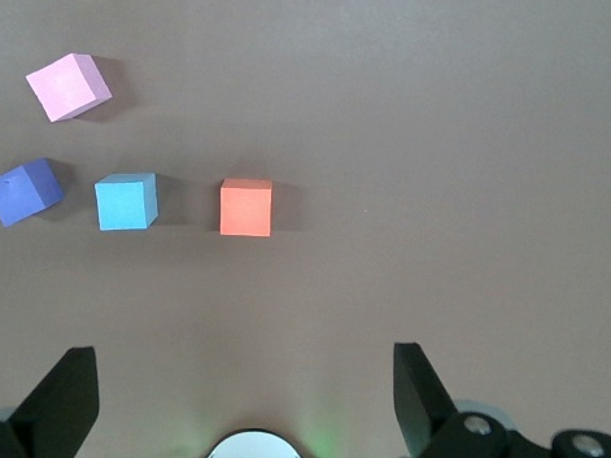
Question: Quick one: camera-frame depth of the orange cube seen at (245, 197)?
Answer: Roughly 613 mm

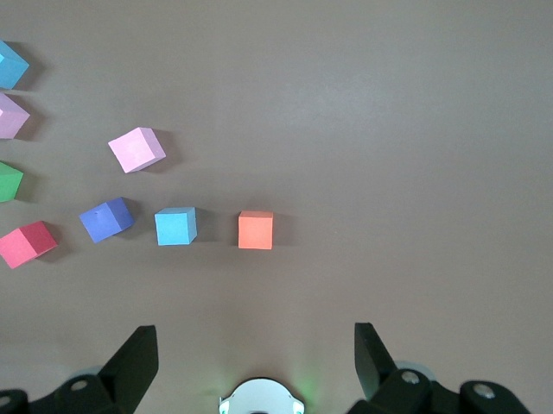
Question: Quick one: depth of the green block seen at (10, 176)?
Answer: Roughly 621 mm

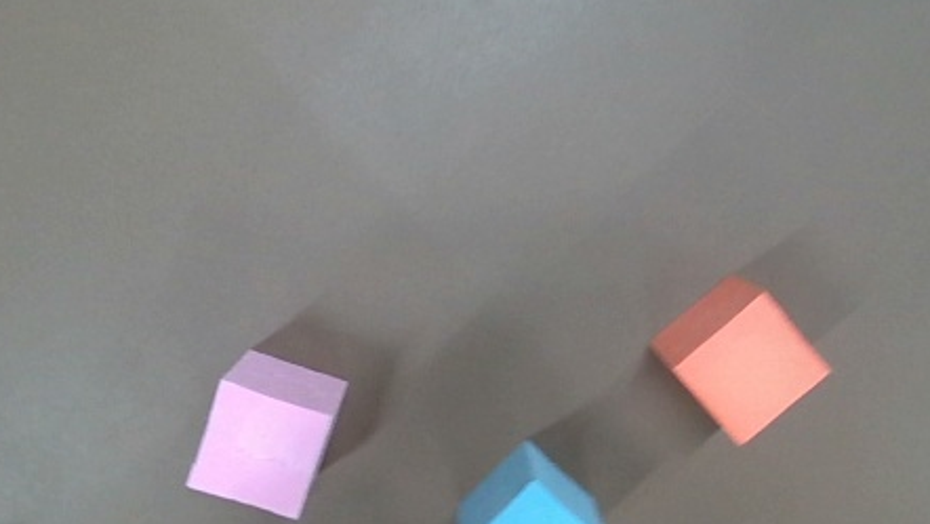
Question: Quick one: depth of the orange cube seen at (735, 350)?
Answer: Roughly 428 mm

